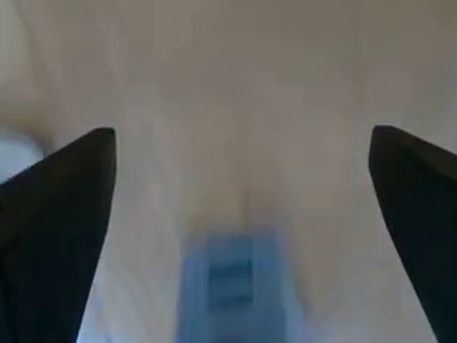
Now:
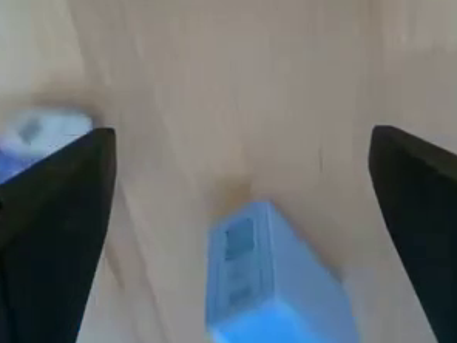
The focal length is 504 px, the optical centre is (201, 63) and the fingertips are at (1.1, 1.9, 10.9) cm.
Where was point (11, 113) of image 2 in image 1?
out of view
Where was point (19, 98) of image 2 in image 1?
out of view
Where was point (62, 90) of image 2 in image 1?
[1, 108]
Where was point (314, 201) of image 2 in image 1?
[318, 234]
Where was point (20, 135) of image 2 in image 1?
out of view
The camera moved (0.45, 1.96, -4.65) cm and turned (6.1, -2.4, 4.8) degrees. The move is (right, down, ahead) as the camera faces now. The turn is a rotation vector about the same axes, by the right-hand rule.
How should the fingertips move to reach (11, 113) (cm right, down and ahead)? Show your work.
Match in image 1: out of view, so can't triangulate
Depth by eye ≈ 17.3 cm
Right of the camera = (x − centre x) × depth ÷ focal length = (11 − 201) × 17.3 ÷ 504 = -6.5 cm
Down from the camera = (y − centre y) × depth ÷ focal length = (113 − 63) × 17.3 ÷ 504 = 1.7 cm
From the fingertips = (right, down, depth) − fingertips = (-6.5, 1.7, 17.3) − (1.1, 1.9, 10.9) = (-7.6, -0.2, 6.4) cm
Between the fingers? no
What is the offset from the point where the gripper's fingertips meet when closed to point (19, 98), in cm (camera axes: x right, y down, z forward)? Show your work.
Match in image 1: out of view, so can't triangulate
Depth by eye ≈ 17.0 cm
Right of the camera = (x − centre x) × depth ÷ focal length = (19 − 201) × 17.0 ÷ 504 = -6.1 cm
Down from the camera = (y − centre y) × depth ÷ focal length = (98 − 63) × 17.0 ÷ 504 = 1.2 cm
From the fingertips = (right, down, depth) − fingertips = (-6.1, 1.2, 17.0) − (1.1, 1.9, 10.9) = (-7.2, -0.7, 6.1) cm
Between the fingers? no
